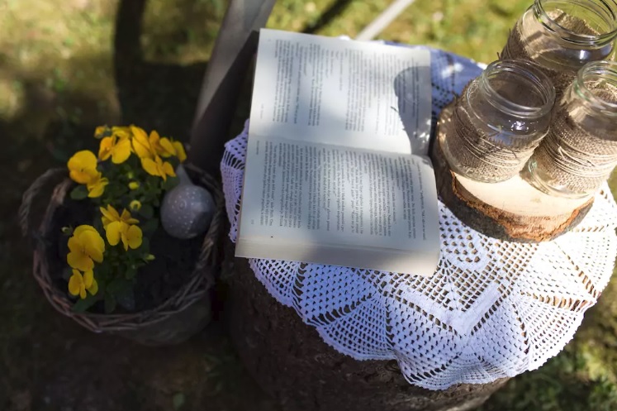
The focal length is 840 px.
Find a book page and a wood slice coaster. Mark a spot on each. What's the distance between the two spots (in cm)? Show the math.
Book page: pixel (335, 203), depth ≈ 82.9 cm
Wood slice coaster: pixel (503, 201), depth ≈ 82.3 cm
Gap across the image ≈ 16.4 cm
Depth gap = 82.9 − 82.3 = 0.6 cm
Distance = √(gap across the image² + depth gap²) = √(16.4² + 0.6²) = 16.4 cm
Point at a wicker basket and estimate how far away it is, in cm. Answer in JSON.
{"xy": [146, 321], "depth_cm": 96.5}
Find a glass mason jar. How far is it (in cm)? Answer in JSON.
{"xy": [499, 121], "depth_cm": 77.8}
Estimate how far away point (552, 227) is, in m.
0.836
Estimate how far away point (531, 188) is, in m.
0.832
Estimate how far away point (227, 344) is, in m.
1.177
